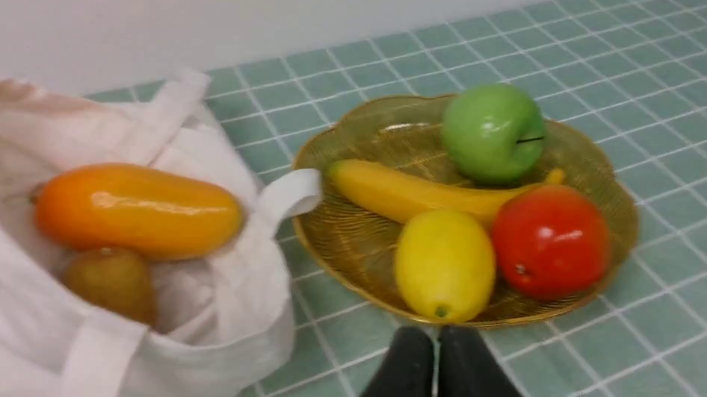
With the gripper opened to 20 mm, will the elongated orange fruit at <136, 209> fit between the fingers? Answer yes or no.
no
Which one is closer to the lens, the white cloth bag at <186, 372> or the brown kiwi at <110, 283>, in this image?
white cloth bag
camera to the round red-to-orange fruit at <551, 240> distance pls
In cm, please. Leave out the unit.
41
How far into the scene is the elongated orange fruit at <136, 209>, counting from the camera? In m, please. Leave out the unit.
0.39
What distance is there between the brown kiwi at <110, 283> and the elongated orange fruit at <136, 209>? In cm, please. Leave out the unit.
4
